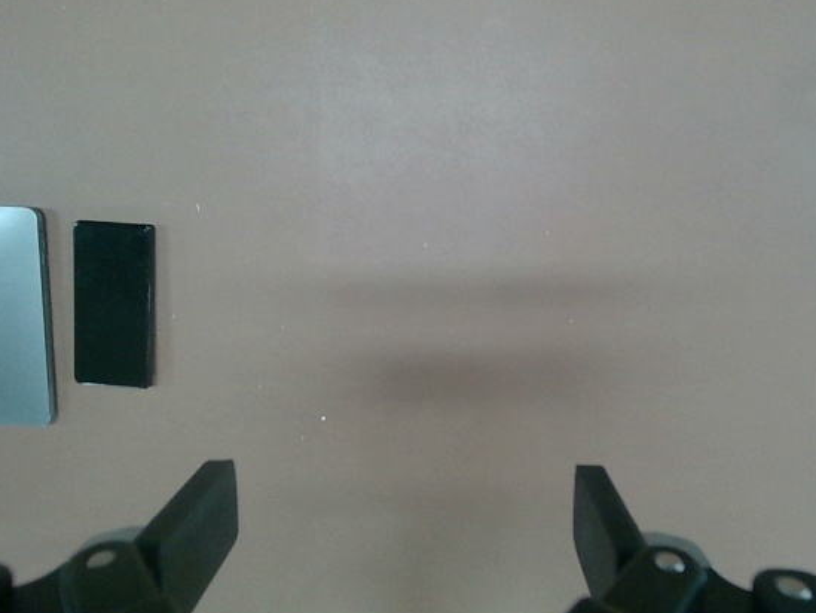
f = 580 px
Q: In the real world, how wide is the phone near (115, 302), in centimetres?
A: 7.5
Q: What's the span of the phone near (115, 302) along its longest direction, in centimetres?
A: 15.6
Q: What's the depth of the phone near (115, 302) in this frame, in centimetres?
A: 53.8
